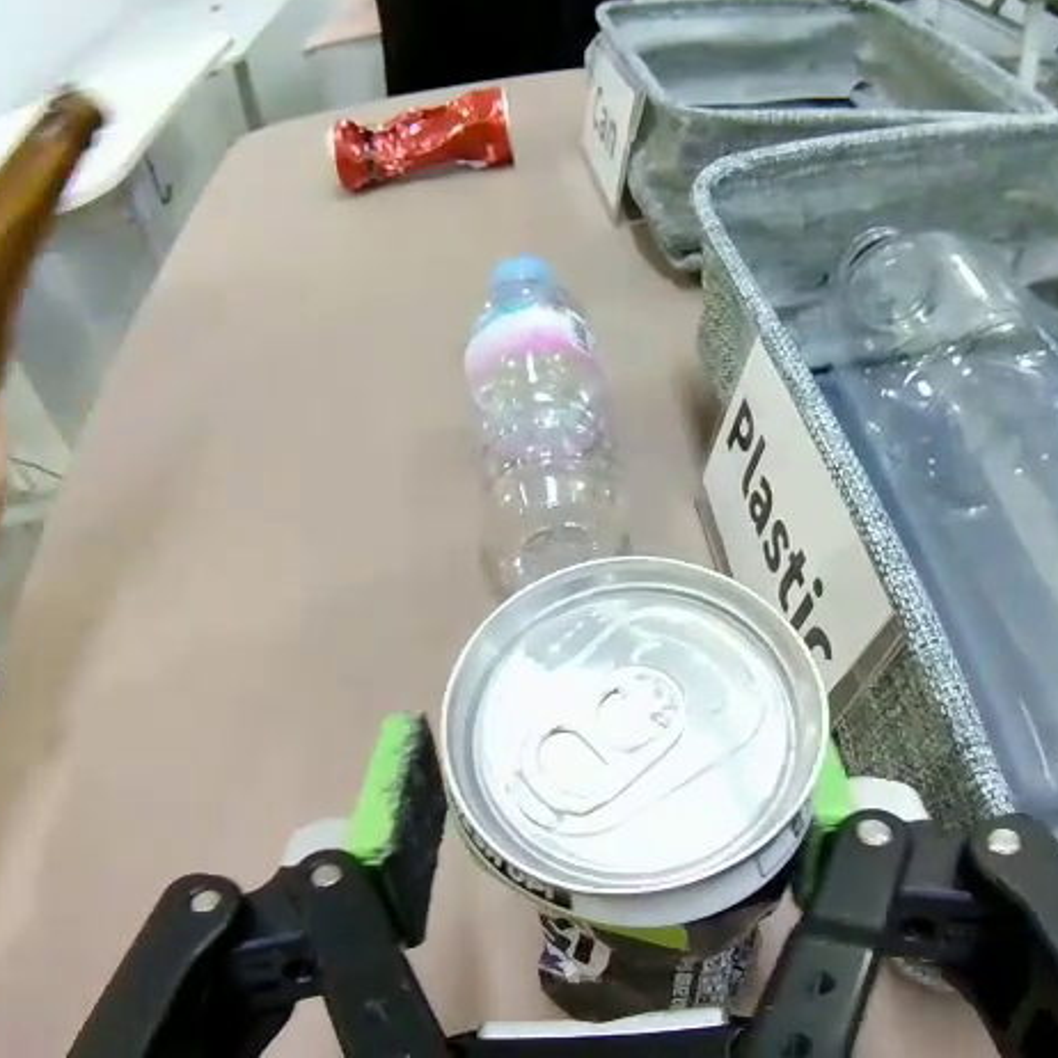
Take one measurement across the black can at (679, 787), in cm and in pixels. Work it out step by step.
True size ≈ 4.9 cm
Endpoints: (447, 787), (811, 787)
Apparent size = 811 - 447 = 364 px
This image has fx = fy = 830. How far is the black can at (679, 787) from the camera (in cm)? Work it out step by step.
Distance = focal length * true size / apparent size = 830 * 4.9 / 364 = 11.2 cm
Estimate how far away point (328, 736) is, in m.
0.26
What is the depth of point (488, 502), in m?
0.28
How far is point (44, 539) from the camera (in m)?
0.34
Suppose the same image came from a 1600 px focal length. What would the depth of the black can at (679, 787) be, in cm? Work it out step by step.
Distance = focal length * true size / apparent size = 1600 * 4.9 / 364 = 21.5 cm
